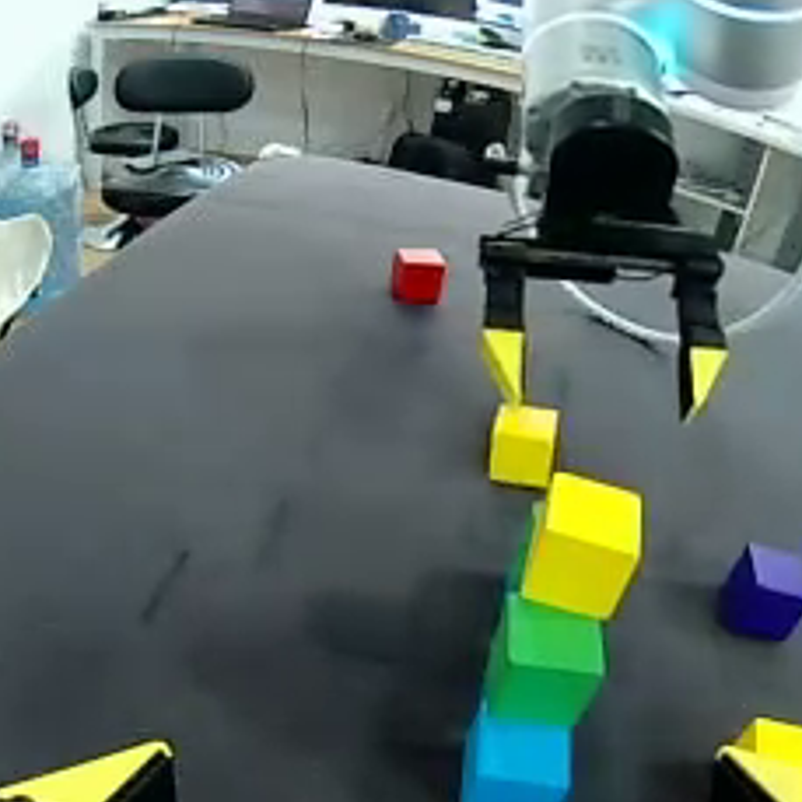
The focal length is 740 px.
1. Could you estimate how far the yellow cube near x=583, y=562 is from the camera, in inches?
8.6
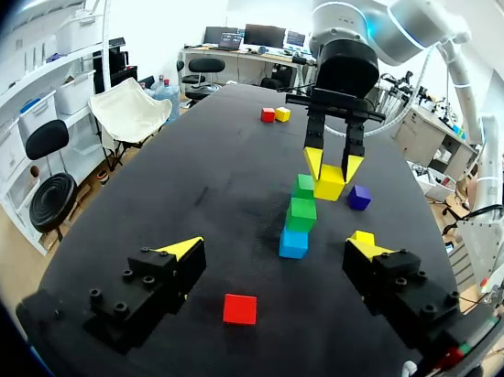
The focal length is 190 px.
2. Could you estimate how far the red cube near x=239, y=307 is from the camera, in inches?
5.9
